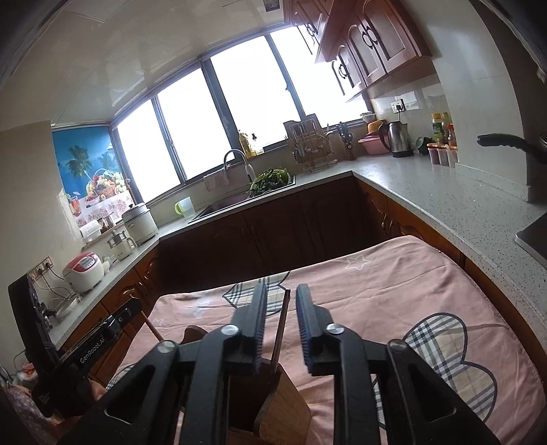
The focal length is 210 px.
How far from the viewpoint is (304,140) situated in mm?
1430

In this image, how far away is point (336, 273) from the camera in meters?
0.460

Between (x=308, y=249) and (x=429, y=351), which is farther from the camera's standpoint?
(x=308, y=249)

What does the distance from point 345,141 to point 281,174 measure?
1.791 ft

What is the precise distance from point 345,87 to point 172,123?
170.2cm

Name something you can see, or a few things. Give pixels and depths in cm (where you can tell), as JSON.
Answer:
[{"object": "thin dark utensil handle", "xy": [281, 328]}, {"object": "wooden stick", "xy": [151, 327], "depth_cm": 20.5}]

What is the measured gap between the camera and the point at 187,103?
1689 millimetres

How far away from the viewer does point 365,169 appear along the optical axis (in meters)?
1.043

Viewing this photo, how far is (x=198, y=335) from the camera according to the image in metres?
0.168

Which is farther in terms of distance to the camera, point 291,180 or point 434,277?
point 291,180

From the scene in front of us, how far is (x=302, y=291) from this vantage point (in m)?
0.113

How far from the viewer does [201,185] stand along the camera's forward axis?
1810mm

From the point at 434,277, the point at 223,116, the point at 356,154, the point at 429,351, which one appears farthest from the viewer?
the point at 223,116

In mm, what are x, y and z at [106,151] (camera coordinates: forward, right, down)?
(1630, -1925, -934)

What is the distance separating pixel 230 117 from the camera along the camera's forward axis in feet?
5.677

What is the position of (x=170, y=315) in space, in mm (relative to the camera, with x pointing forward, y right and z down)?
(520, -310, 231)

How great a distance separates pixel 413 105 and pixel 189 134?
1977mm

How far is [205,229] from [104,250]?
959mm
